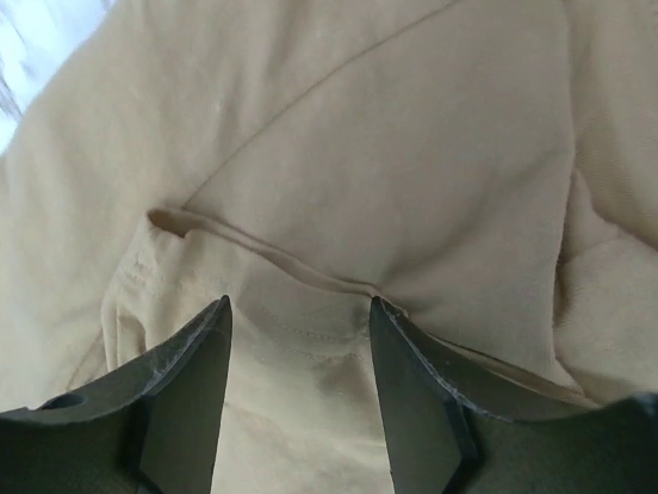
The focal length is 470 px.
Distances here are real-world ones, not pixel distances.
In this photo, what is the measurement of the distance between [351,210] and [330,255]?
0.65 inches

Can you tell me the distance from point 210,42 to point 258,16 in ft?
0.060

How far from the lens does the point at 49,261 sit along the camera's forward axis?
19.7 cm

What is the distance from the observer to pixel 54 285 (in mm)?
201

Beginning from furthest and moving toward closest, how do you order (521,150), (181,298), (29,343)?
(29,343)
(181,298)
(521,150)

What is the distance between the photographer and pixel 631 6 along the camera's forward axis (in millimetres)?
113

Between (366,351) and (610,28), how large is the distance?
0.368ft

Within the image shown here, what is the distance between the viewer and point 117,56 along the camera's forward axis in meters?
0.160

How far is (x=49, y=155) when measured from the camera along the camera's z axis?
0.182 metres

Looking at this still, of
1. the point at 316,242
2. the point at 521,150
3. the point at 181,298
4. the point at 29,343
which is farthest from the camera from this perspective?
the point at 29,343

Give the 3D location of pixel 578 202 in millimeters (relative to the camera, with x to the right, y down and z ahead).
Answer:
(68, -12, 129)

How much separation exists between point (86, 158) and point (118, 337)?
7.4 centimetres

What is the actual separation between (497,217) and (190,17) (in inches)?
4.50

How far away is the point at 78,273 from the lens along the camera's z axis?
0.637ft

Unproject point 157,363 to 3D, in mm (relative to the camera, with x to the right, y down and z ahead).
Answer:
(-35, 24, 93)

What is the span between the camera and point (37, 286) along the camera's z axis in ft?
0.672

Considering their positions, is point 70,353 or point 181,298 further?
point 70,353

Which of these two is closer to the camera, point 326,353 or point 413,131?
point 413,131

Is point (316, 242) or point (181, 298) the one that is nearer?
point (316, 242)

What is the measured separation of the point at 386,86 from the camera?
0.134 m

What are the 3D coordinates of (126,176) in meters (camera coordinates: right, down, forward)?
(-0.076, -0.027, 0.171)

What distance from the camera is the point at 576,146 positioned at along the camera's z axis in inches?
4.94

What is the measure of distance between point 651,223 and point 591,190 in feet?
0.054
